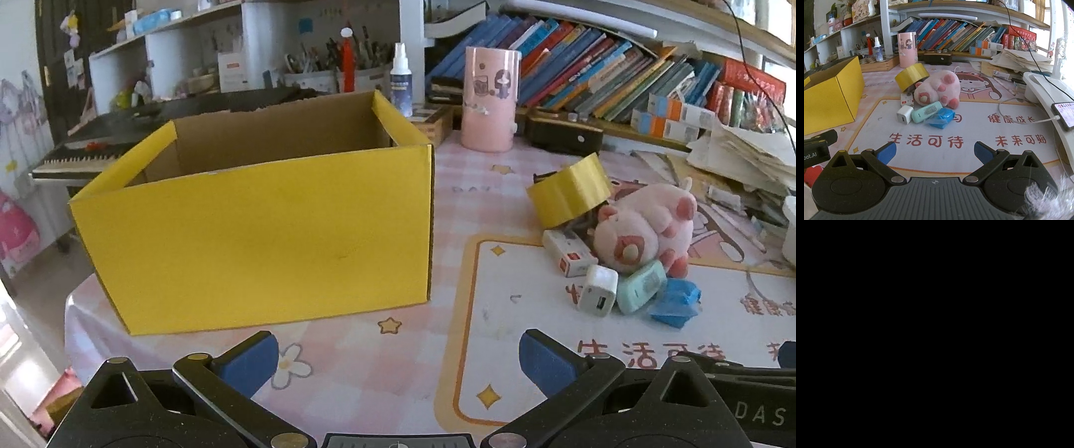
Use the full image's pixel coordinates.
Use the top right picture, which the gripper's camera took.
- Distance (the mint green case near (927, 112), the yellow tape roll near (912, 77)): 0.099 metres.
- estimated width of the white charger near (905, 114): 0.028 metres.
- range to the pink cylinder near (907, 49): 0.476 metres.
